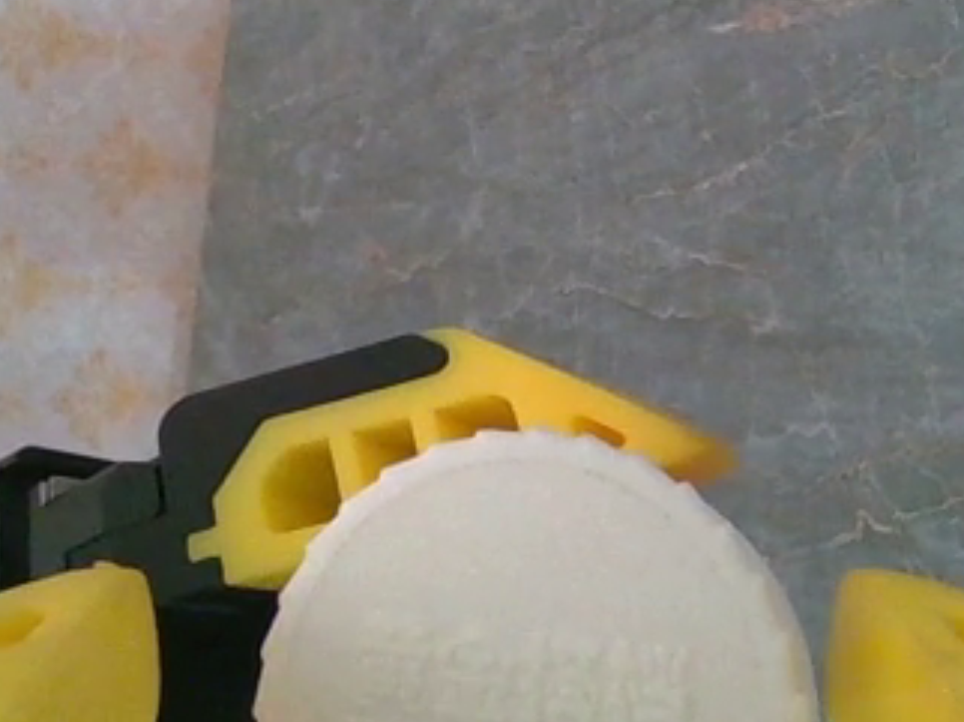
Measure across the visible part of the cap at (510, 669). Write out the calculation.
True span ≈ 4.1 cm
Edges: (264, 669), (812, 669)
Span in pixels = 812 - 264 = 548 px
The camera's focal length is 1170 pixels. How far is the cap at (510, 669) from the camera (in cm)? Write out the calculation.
Depth = focal length * true span / span in pixels = 1170 * 4.1 / 548 = 8.8 cm
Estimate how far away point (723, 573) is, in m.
0.085
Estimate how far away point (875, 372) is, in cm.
35.0
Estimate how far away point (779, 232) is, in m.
0.379
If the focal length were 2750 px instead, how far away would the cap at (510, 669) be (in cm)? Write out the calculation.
Depth = focal length * true span / span in pixels = 2750 * 4.1 / 548 = 20.6 cm
